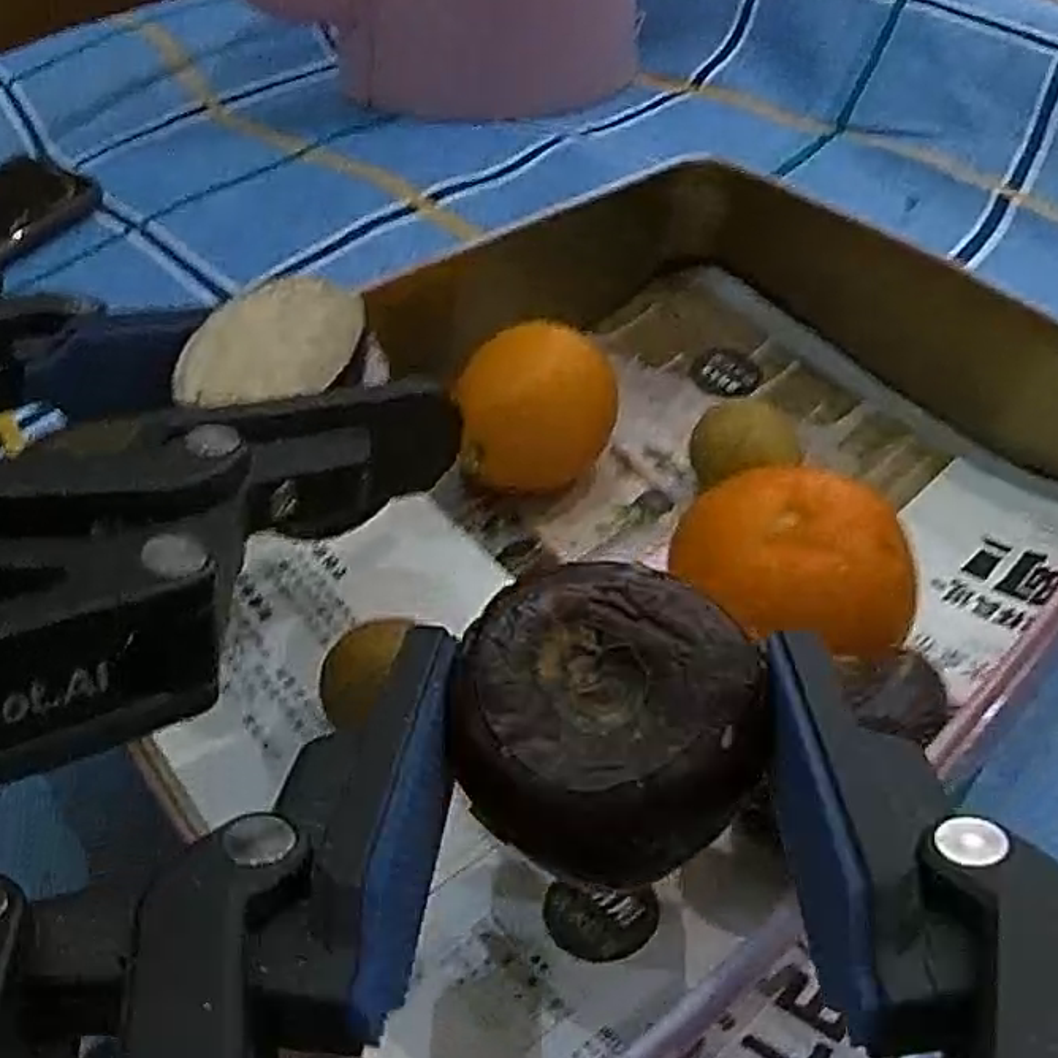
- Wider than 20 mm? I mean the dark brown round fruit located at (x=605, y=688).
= Yes.
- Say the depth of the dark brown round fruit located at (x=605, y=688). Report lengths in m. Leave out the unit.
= 0.105
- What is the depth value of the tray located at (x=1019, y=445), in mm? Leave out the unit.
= 221
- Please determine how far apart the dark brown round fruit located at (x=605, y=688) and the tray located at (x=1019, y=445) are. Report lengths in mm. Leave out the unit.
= 155
